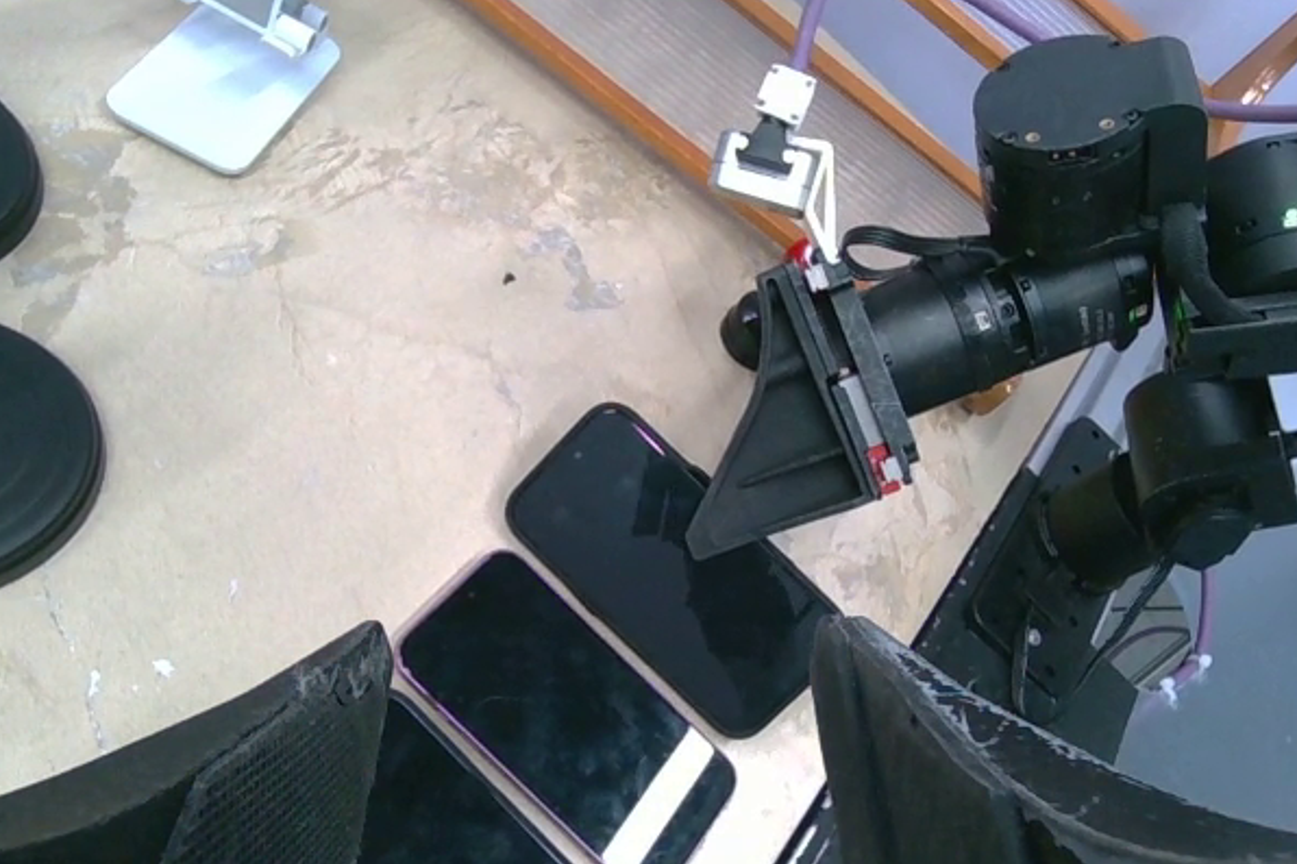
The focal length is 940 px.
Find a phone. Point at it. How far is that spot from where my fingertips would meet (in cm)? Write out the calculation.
Where the fingertips would meet: at (619, 640), depth ≈ 14.8 cm
Phone: at (503, 656), depth ≈ 38.2 cm
Ahead = object depth - fingertip depth = 38.2 - 14.8 = 23.4 cm
Right of the fingertips ≈ -6.0 cm
Down from the fingertips ≈ 4.6 cm
Total distance = √(ahead² + right² + down²) = √(23.4² + (-6.0)² + 4.6²) = 24.6 cm
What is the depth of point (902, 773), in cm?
11.3
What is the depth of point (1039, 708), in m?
0.489
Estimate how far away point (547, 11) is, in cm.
57.2
